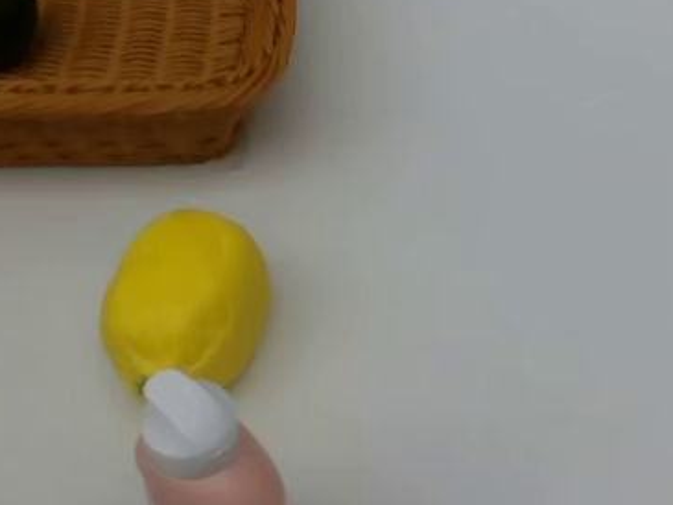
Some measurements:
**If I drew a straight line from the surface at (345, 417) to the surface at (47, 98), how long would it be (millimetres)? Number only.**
190

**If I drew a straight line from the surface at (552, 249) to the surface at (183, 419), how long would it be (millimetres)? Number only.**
245

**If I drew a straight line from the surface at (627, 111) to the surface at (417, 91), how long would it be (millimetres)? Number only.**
109

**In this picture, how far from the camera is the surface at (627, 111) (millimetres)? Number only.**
580

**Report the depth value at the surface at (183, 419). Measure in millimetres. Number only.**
327

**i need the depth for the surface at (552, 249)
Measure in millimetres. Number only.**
519

